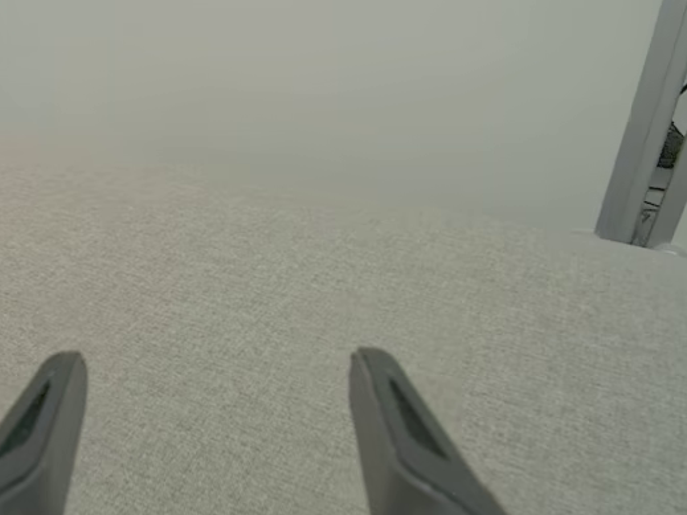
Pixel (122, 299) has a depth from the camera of 289 millimetres.
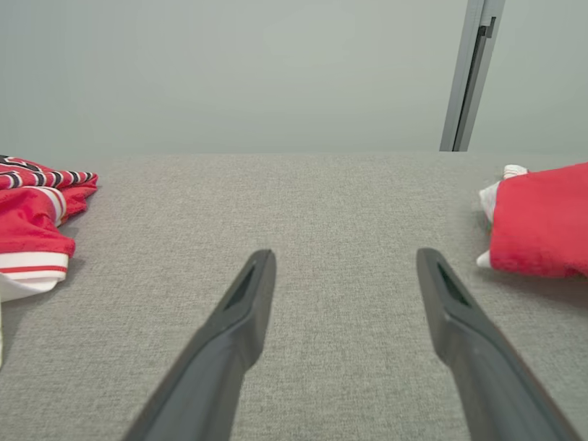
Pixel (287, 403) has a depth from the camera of 177 millimetres.
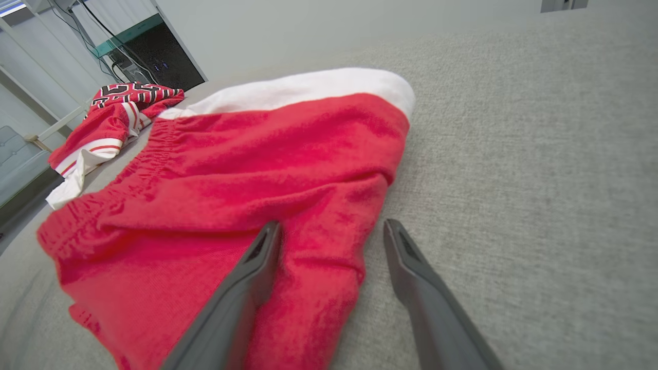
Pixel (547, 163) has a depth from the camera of 103 millimetres.
